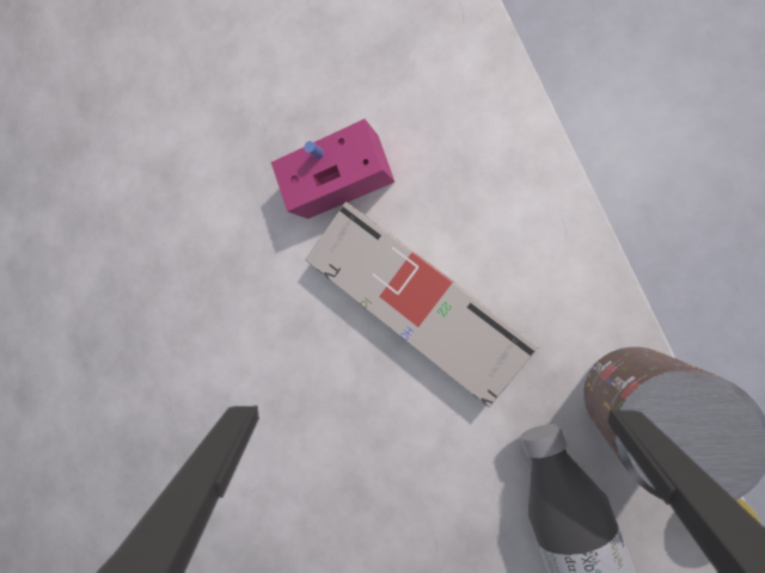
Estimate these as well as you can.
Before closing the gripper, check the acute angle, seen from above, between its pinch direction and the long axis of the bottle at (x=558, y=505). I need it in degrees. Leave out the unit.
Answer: 70
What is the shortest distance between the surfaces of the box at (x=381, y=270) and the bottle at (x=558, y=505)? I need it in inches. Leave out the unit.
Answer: 1
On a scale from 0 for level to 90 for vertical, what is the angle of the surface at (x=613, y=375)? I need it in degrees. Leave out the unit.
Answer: 90
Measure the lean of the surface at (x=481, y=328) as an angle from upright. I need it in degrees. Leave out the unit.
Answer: 90
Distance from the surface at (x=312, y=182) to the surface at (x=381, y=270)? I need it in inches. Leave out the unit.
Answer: 4
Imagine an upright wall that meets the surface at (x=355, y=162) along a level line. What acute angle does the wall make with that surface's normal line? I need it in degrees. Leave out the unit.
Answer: 0
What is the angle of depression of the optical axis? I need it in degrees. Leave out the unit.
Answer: 76
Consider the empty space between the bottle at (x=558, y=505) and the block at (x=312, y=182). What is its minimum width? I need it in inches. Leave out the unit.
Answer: 9
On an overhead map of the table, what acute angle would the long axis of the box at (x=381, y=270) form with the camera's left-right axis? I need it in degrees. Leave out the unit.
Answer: 37
